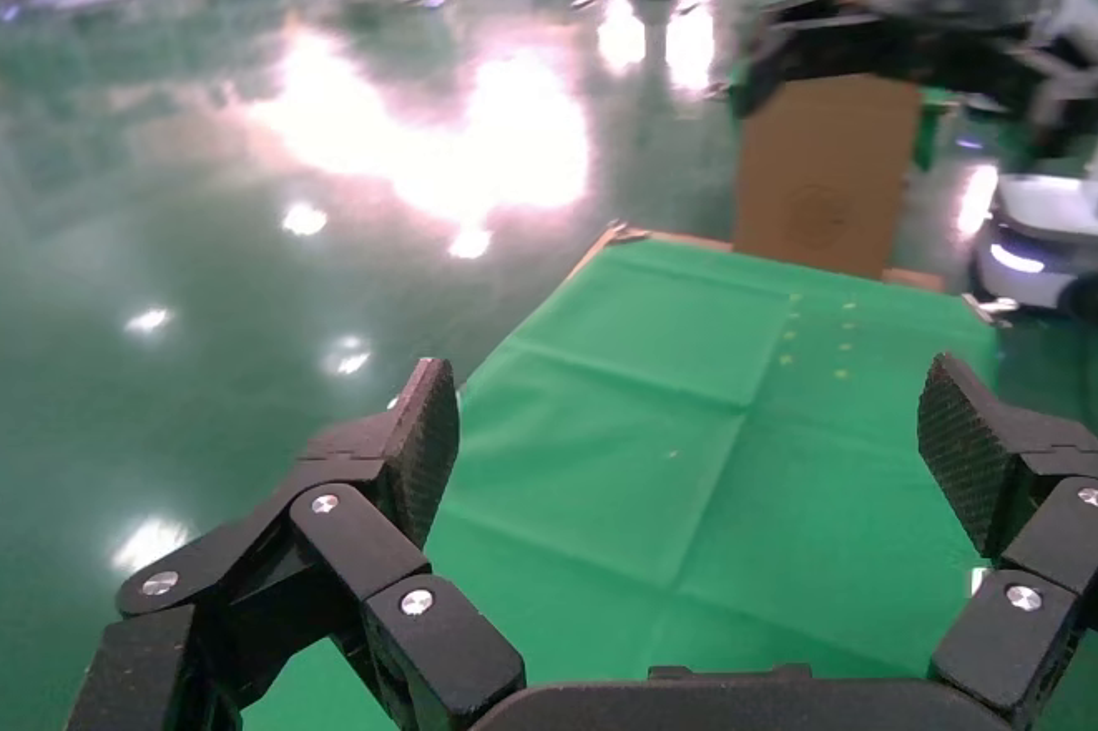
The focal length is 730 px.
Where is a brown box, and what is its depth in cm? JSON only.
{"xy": [833, 132], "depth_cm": 173.0}
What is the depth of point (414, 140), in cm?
358.2
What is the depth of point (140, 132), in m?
3.49
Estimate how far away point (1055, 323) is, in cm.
230.1
